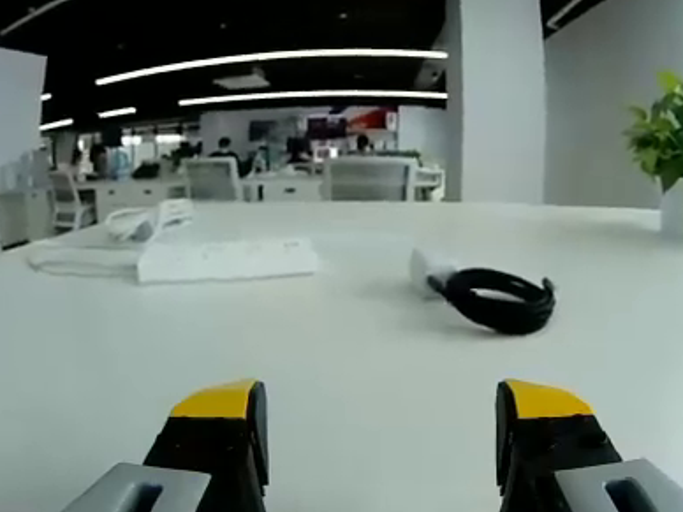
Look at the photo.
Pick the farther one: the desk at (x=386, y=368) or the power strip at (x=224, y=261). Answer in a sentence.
The power strip is deeper.
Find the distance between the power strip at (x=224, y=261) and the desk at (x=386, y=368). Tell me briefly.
Around 9.5 inches, point to point.
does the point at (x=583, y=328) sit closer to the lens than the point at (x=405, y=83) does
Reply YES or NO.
YES
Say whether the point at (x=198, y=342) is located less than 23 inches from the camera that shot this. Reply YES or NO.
YES
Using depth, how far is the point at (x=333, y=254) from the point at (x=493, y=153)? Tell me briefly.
101.2 inches or so.
